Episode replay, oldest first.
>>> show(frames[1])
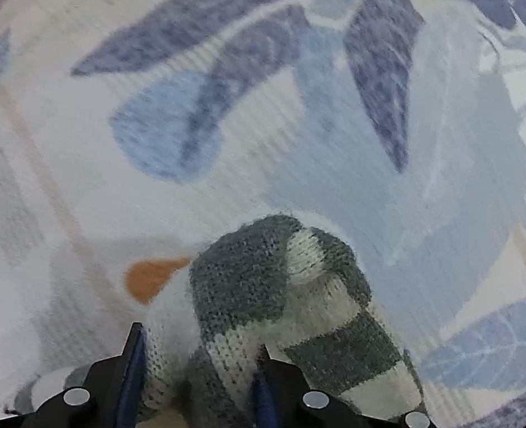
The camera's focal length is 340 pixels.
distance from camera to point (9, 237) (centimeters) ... 23
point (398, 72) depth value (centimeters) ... 25
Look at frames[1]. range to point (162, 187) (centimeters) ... 24
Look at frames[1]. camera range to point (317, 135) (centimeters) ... 25
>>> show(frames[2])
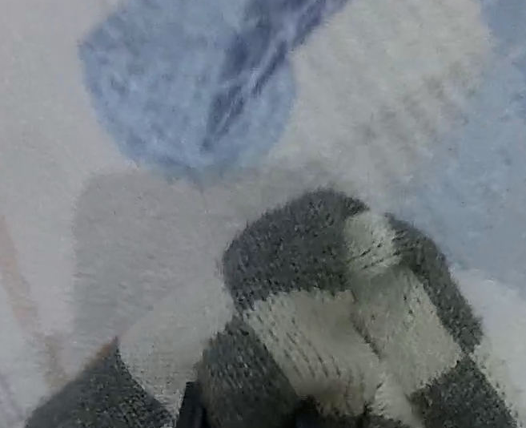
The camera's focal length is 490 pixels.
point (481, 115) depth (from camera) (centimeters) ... 14
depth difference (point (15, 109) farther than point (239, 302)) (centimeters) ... 7
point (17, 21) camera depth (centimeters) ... 19
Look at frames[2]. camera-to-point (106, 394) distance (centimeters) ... 13
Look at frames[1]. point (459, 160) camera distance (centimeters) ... 25
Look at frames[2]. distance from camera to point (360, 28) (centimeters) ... 15
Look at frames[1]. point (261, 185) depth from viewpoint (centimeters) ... 24
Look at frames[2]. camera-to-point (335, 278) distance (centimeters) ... 12
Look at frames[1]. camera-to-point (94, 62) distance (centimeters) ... 25
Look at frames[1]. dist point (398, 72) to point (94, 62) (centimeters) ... 25
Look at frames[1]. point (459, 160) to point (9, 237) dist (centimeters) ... 38
